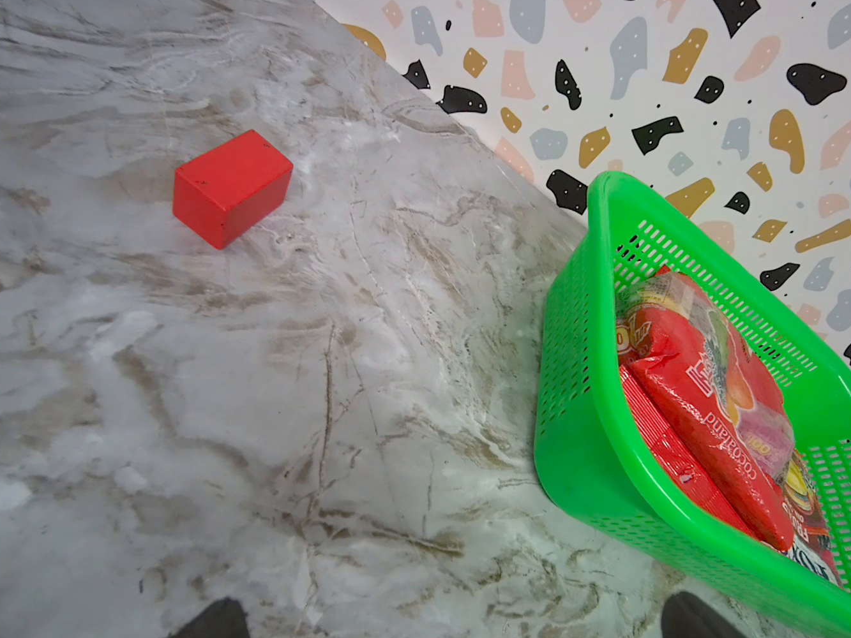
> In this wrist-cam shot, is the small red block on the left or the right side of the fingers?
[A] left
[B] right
[A] left
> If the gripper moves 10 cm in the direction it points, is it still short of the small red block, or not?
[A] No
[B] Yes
[B] Yes
